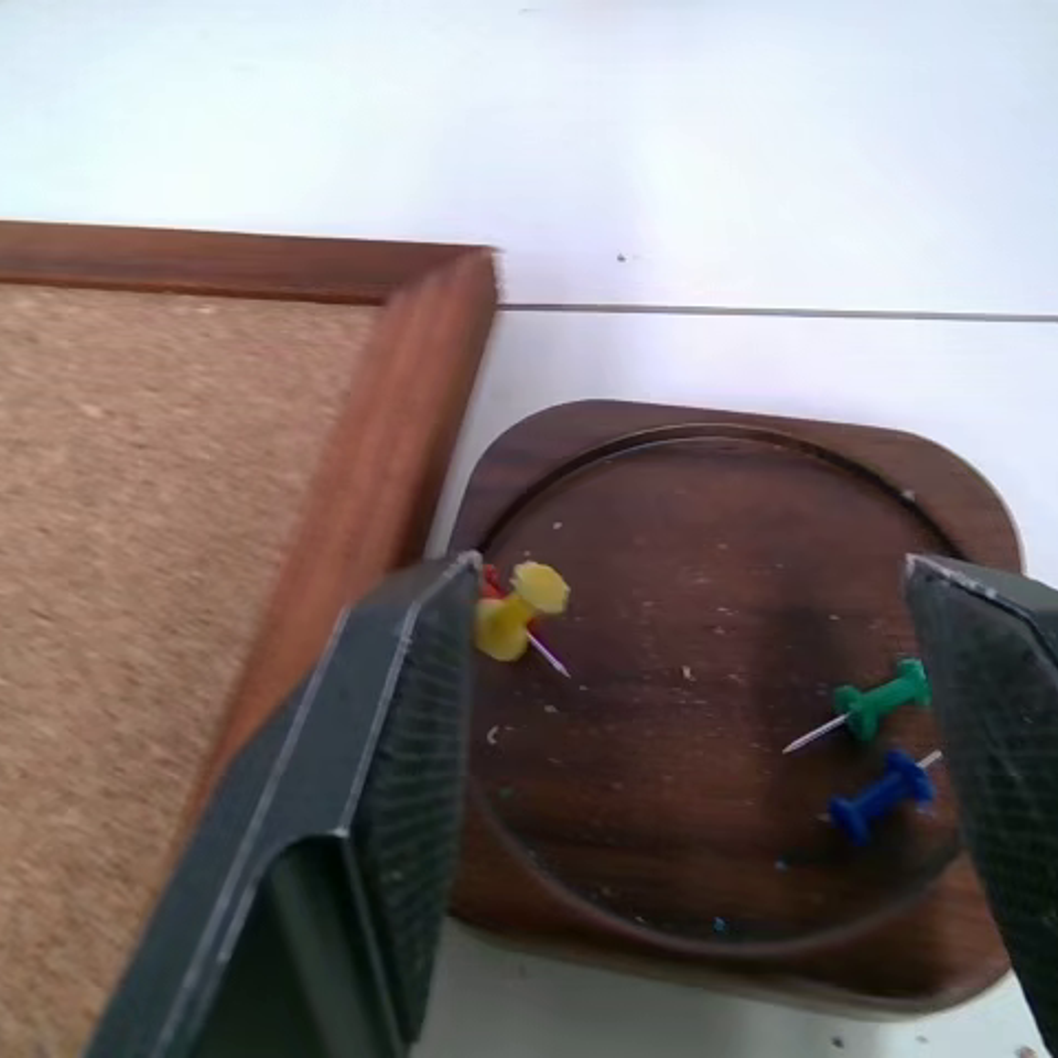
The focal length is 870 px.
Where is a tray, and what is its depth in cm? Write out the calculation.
Location: (739, 477)
Endpoints: (724, 986), (739, 415)
Size in pixels = sqrt((739 - 724)^2 + (986 - 415)^2) = 571 px
Physical size ≈ 9.0 cm
Distance = focal length * physical size / size in pixels = 870 * 9.0 / 571 = 13.7 cm
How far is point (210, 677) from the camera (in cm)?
13.2
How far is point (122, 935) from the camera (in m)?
0.11
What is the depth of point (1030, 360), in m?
0.17
